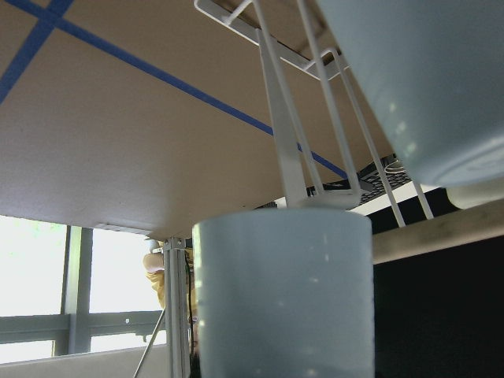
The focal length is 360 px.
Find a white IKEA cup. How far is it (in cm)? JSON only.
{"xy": [284, 276], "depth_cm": 10.5}
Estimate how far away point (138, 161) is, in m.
0.421
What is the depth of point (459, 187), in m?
0.179
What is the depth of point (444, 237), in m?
0.149
